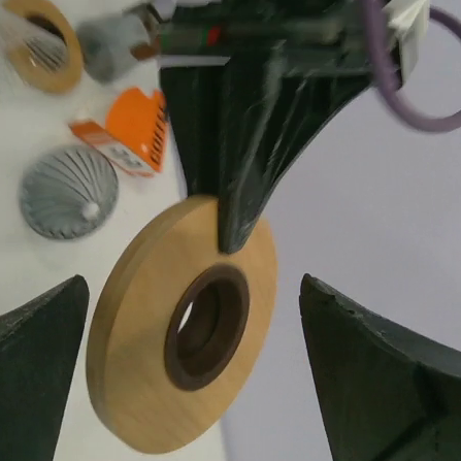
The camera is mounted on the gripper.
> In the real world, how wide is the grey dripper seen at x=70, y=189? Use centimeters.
10.6 cm
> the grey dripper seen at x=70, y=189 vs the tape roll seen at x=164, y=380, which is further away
the grey dripper
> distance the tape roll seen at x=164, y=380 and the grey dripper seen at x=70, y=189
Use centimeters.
38.4 cm
